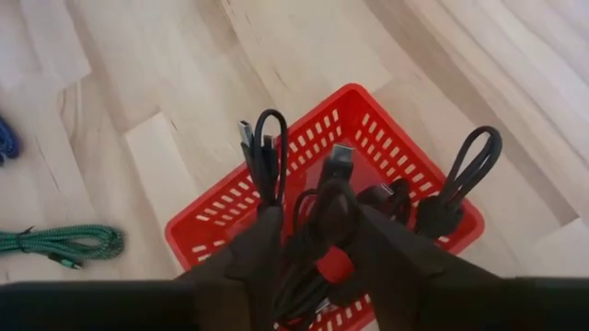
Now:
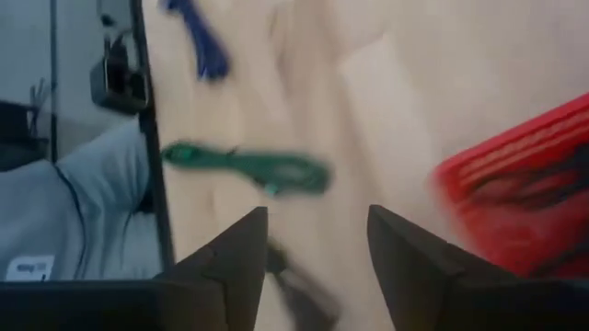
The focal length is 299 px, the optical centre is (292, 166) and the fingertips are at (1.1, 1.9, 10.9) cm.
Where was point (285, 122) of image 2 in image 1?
[80, 194]
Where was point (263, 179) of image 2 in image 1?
[59, 255]
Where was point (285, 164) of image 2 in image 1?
[80, 235]
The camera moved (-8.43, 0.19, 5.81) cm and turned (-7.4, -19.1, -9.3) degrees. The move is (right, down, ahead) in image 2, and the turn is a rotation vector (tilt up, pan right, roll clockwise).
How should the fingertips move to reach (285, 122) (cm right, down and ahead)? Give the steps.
Same point in image 1: (80, 194)
Lens distortion: small
Without the rotation = (80, 194) rotated by (7.4, 19.1, 9.3) degrees = (206, 132)
Parallax in x = 206 - 285 = -79 px
Pixels from centre = 206 - 292 = -86 px
Depth = (focal length × move right - pixels from centre × move ahead) / parallax = (299 × (-8.43) - (-86) × 5.81) / (-79) = (-2520.57 - (-499.66)) / (-79) = -2020.91 / (-79) = 25.6 cm
Right of the camera = (x - centre x) × depth / focal length = (285 - 292) × 25.6 / 299 = -0.6 cm
Down from the camera = (y - centre y) × depth / focal length = (122 - 166) × 25.6 / 299 = -3.8 cm
From the fingertips = (right, down, depth) - fingertips = (-0.6, -3.8, 25.6) - (1.1, 1.9, 10.9) = (-1.7, -5.7, 14.7) cm
Between the fingers? no
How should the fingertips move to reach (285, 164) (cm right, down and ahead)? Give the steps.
Same point in image 1: (80, 235)
Lens distortion: small
Without the rotation = (80, 235) rotated by (7.4, 19.1, 9.3) degrees = (203, 166)
Parallax in x = 203 - 285 = -82 px
Pixels from centre = 203 - 292 = -89 px
Depth = (focal length × move right - pixels from centre × move ahead) / parallax = (299 × (-8.43) - (-89) × 5.81) / (-82) = (-2520.57 - (-517.09)) / (-82) = -2003.48 / (-82) = 24.4 cm
Right of the camera = (x - centre x) × depth / focal length = (285 - 292) × 24.4 / 299 = -0.6 cm
Down from the camera = (y - centre y) × depth / focal length = (164 - 166) × 24.4 / 299 = -0.2 cm
From the fingertips = (right, down, depth) - fingertips = (-0.6, -0.2, 24.4) - (1.1, 1.9, 10.9) = (-1.7, -2.1, 13.5) cm
Between the fingers? no
